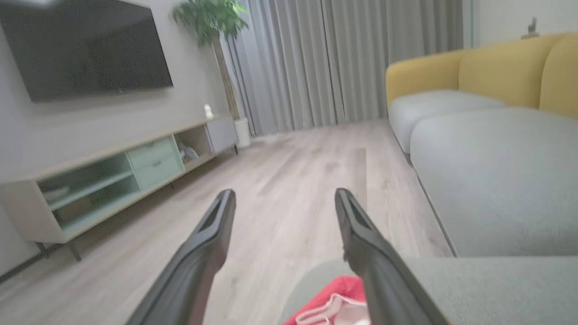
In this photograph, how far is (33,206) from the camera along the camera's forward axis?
1.207 metres

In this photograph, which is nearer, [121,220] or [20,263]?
[20,263]

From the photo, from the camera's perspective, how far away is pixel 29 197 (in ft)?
3.912

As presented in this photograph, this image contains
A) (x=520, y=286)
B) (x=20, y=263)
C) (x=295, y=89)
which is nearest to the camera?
(x=520, y=286)

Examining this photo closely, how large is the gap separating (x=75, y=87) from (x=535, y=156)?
92.05 inches

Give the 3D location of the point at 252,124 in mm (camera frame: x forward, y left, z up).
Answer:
(4052, 581, 613)

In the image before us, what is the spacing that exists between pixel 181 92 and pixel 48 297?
2165mm

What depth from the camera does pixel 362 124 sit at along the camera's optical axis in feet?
10.848

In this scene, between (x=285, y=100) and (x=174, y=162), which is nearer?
(x=174, y=162)

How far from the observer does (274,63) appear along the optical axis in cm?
369.8

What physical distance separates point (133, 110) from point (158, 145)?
49.8 centimetres

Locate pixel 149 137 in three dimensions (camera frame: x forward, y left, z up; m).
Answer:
(1.890, 1.064, 0.191)

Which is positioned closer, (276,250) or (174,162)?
(276,250)

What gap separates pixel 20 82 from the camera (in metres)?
1.387

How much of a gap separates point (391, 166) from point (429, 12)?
242.6 cm

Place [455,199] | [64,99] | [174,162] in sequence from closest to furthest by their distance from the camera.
[455,199], [64,99], [174,162]

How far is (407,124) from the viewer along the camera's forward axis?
1.601 metres

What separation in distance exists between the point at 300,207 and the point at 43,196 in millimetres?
1425

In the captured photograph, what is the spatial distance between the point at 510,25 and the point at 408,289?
9.198 feet

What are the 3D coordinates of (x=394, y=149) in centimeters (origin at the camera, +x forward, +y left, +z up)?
(209.3, -88.1, 10.5)

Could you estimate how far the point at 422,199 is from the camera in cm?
125.2

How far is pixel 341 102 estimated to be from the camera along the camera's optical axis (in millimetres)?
3623

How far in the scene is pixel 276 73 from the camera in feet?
12.275
